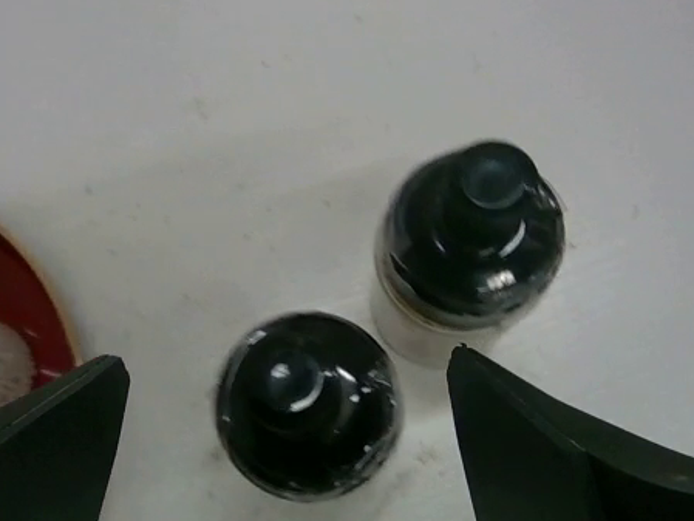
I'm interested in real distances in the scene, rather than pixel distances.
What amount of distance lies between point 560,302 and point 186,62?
24.3 cm

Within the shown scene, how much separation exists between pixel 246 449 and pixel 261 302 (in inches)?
5.55

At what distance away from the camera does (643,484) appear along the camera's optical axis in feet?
0.223

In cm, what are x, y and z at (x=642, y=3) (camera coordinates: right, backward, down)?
(16.5, -35.6, -14.3)

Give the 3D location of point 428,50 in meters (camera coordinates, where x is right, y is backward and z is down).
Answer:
(0.045, -0.349, -0.118)

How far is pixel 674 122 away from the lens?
33.1 centimetres

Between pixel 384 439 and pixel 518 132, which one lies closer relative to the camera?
pixel 384 439

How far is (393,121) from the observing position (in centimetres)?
33.5

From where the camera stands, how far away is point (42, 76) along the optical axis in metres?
0.350

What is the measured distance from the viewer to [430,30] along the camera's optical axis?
35.4 centimetres

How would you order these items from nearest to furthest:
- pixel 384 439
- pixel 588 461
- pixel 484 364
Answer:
pixel 588 461 → pixel 484 364 → pixel 384 439

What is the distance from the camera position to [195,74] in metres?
0.348

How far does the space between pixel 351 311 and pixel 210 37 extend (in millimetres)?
184

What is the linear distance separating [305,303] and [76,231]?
13.1cm

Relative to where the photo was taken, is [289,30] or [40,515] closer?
[40,515]

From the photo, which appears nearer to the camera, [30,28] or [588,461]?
[588,461]

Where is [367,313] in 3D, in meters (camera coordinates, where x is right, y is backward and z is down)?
(0.010, -0.301, 0.026)

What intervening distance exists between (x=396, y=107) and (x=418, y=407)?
161mm

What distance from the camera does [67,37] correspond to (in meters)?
0.359

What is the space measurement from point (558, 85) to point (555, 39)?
0.098 ft

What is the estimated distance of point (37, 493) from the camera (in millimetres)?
95

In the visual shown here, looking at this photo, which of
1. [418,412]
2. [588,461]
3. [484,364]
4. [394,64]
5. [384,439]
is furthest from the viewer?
[394,64]

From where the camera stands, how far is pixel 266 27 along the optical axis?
1.171ft
